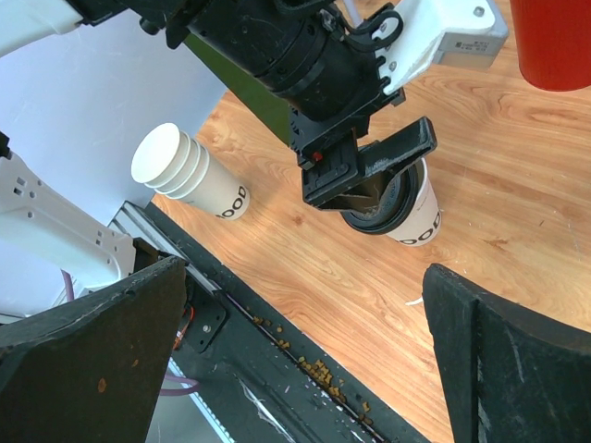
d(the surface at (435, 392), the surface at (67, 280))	42.9 cm
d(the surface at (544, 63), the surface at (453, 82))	11.9 cm
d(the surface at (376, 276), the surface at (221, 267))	26.5 cm
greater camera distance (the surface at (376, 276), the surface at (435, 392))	the surface at (376, 276)
